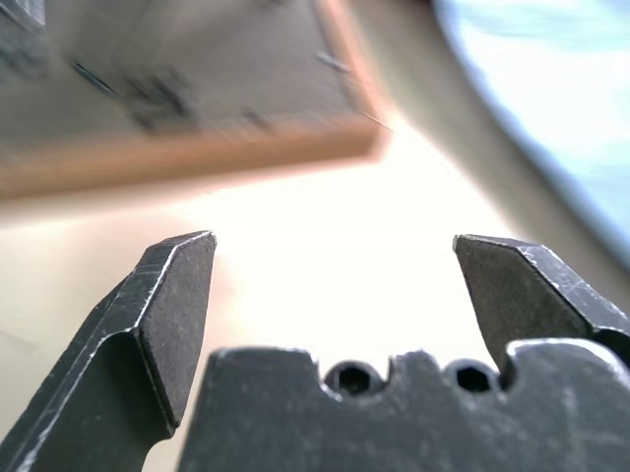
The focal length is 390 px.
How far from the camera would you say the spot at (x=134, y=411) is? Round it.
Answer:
6 centimetres
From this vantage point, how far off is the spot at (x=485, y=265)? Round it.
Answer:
9 centimetres
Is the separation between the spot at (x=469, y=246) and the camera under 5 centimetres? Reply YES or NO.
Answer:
NO
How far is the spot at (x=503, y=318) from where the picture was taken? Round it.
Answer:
8 centimetres
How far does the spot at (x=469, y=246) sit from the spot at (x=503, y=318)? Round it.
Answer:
2 centimetres
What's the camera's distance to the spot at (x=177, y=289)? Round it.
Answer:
8 centimetres
